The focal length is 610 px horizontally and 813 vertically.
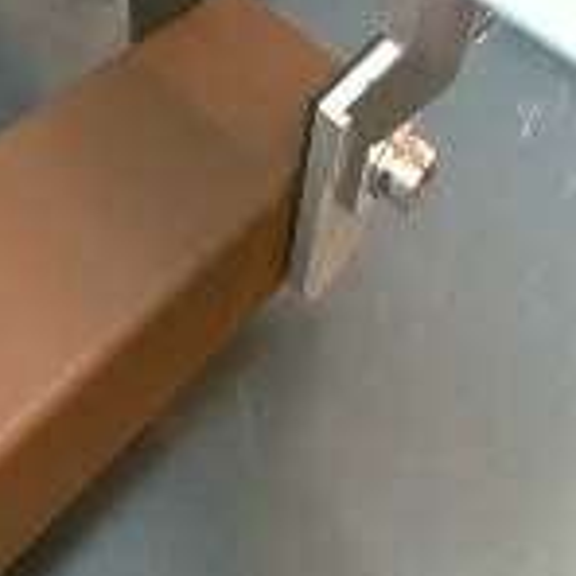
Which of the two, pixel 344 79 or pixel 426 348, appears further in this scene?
pixel 426 348

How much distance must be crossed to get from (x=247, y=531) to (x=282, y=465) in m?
0.015

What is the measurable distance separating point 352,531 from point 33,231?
8.3cm

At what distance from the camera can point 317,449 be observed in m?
0.146

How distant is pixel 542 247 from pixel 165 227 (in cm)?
11.9

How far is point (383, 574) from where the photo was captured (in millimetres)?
134

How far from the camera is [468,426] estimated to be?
0.155m

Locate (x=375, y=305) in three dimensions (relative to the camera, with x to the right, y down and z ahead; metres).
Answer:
(0.023, 0.004, 0.169)

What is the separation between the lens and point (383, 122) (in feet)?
0.410

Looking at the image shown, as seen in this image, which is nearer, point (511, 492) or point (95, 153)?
point (95, 153)

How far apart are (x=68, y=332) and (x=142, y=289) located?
0.015m

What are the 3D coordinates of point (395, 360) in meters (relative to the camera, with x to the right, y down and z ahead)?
(0.027, 0.014, 0.161)

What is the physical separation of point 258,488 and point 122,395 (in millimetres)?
39

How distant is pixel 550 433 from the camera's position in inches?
6.22

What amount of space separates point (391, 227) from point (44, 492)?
0.115 meters

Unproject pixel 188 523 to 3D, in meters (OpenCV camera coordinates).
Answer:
(-0.022, 0.039, 0.132)

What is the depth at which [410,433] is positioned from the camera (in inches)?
5.97

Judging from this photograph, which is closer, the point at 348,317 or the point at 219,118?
the point at 219,118

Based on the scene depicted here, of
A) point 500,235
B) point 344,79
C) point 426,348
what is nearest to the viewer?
point 344,79

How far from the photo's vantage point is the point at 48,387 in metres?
0.100

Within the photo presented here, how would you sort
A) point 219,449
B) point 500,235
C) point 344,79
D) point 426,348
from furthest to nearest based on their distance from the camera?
point 500,235, point 426,348, point 219,449, point 344,79

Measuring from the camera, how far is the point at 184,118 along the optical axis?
137 mm

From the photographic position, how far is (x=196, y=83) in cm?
14.3
